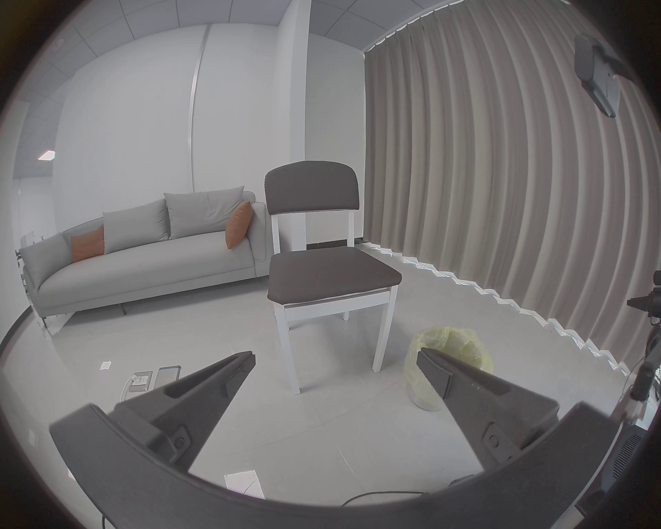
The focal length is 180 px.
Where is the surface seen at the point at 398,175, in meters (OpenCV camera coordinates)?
(0.750, -1.010, 1.798)

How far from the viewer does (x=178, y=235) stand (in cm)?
124.6

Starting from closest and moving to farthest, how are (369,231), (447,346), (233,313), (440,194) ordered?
(447,346), (233,313), (440,194), (369,231)

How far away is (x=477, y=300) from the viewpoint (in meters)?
1.121

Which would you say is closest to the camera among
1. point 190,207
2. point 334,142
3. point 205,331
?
point 205,331

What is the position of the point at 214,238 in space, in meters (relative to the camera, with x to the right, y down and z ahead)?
(-0.833, -0.197, 1.119)

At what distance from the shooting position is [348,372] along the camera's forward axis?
2.194 feet

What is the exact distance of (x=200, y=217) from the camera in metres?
1.283

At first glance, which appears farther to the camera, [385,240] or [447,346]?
[385,240]

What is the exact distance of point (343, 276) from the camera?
0.495 m

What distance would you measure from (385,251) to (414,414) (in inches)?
78.11

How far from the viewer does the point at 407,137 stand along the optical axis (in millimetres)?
1575

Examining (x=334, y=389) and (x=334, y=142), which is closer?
(x=334, y=389)

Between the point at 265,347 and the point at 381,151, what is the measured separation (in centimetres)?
235.8

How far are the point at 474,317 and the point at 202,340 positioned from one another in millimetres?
1628

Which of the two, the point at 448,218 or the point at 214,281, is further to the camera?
the point at 448,218

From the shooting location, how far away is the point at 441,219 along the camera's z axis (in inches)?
59.26

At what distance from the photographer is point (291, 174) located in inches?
25.59

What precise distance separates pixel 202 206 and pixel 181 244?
463mm

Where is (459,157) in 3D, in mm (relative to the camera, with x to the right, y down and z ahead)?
(1089, -928, 1177)

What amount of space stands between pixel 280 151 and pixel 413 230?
1.511 meters

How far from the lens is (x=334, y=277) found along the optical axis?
1.607 ft

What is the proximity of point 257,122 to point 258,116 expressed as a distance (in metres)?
0.071
